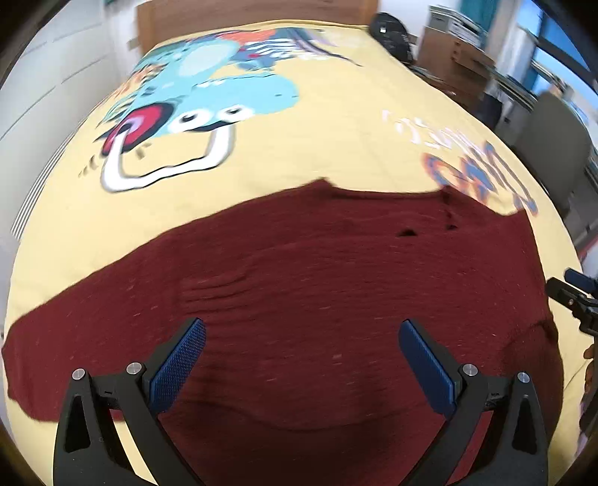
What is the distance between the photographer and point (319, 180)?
0.231m

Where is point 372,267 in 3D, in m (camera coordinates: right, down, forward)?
(0.066, 0.013, 0.206)

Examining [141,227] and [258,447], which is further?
[141,227]

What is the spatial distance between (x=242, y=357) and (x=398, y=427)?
14.6 cm

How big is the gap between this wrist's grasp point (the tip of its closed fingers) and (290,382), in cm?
7.2

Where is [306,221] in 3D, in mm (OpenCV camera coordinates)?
(5, -30, 218)

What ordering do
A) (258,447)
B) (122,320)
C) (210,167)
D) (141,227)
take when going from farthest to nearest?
(210,167) > (141,227) > (122,320) > (258,447)

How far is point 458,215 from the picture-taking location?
0.249 metres

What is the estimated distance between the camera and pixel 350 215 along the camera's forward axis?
0.755 feet

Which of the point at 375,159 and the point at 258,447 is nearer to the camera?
the point at 258,447

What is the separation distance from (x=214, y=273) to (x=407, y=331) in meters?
0.157

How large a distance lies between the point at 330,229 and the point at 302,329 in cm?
9.6

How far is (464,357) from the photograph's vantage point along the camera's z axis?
0.167 meters

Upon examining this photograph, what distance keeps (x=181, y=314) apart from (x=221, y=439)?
0.360 ft

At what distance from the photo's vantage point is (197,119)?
0.348 m

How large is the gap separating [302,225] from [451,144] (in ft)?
1.330

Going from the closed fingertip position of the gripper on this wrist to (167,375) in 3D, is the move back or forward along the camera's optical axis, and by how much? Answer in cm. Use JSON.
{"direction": "back", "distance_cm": 6.3}

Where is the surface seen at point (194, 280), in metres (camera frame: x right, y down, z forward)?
(-0.092, 0.024, 0.186)

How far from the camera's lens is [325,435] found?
13.8 centimetres

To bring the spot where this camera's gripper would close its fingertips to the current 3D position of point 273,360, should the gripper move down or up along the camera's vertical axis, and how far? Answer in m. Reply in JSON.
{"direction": "down", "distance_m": 0.049}

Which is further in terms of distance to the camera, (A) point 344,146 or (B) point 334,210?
(A) point 344,146

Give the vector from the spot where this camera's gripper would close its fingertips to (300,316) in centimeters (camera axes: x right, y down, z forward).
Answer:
(0.0, 1.7, 5.2)

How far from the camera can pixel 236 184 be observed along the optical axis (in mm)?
262

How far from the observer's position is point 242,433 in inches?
5.26

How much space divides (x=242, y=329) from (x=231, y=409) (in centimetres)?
6.8

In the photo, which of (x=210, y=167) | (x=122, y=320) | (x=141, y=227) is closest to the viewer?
(x=122, y=320)

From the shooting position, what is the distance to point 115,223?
0.228m
